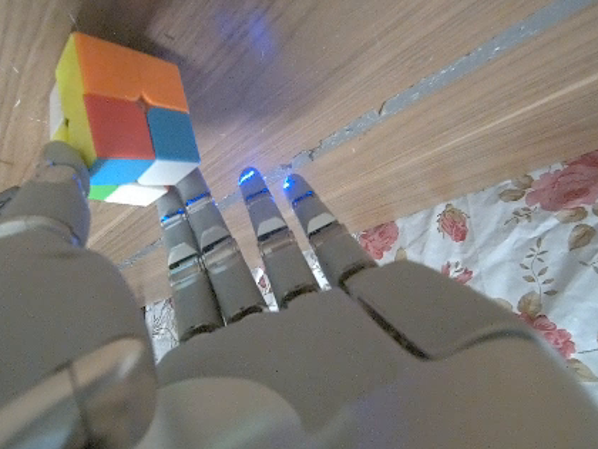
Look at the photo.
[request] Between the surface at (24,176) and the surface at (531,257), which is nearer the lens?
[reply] The surface at (24,176).
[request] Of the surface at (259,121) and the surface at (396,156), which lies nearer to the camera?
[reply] The surface at (259,121).
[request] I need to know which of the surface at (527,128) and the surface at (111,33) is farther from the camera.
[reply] The surface at (527,128).
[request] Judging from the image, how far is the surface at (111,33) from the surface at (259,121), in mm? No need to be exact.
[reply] 102 millimetres.
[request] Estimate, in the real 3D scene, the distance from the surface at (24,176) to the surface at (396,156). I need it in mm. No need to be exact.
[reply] 306 millimetres.
